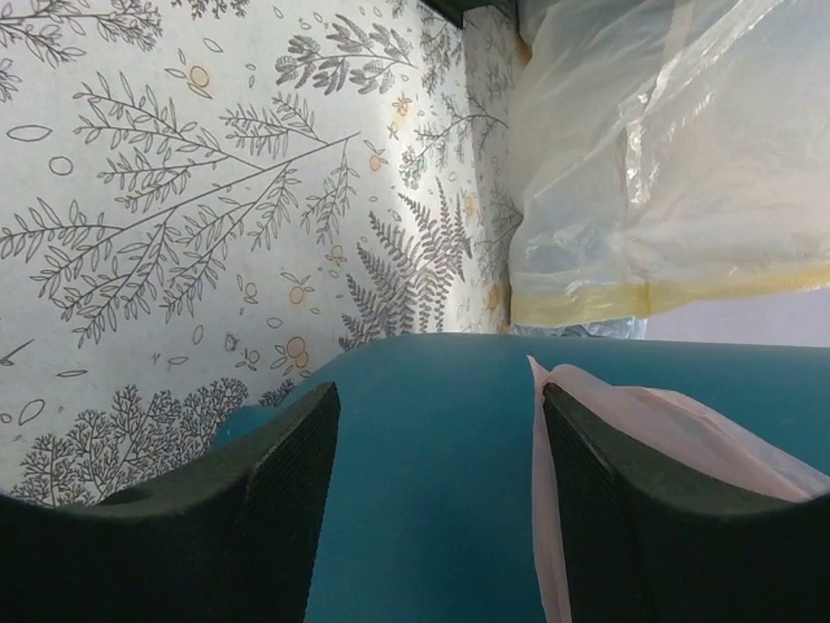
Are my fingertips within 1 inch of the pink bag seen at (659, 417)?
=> no
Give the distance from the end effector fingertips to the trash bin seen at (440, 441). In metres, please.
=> around 0.018 metres
